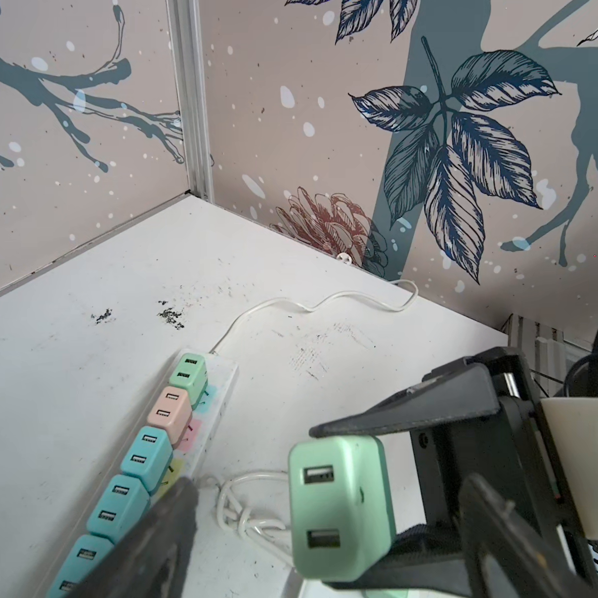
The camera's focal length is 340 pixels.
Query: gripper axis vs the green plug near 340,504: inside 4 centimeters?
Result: Yes
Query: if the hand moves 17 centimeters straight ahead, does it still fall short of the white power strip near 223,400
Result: Yes
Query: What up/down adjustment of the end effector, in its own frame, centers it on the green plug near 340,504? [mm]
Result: 23 millimeters down
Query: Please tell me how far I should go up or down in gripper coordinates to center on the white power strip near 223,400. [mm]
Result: 199 millimeters down
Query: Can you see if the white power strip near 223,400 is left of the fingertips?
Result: Yes
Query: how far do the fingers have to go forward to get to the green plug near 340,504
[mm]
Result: 12 millimeters
